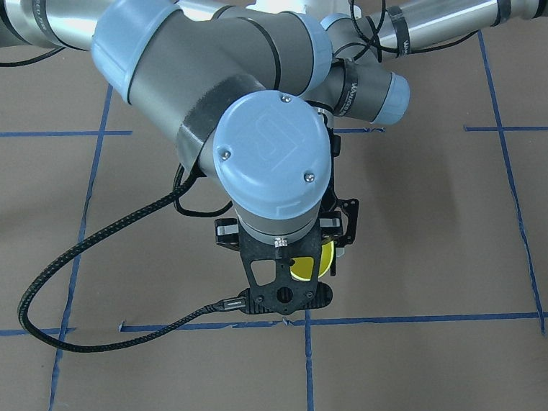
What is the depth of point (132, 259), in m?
0.871
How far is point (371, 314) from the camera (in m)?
0.843
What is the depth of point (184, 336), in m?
0.813
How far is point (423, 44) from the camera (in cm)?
81.5
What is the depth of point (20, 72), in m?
1.020
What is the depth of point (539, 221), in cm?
93.2
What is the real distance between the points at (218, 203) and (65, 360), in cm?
36.3
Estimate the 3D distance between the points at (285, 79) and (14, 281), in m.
0.678
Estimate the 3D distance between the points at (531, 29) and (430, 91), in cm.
30.9
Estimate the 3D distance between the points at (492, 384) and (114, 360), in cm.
61.1
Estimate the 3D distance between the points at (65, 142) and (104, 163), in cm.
9.9
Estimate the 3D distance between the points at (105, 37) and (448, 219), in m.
0.692
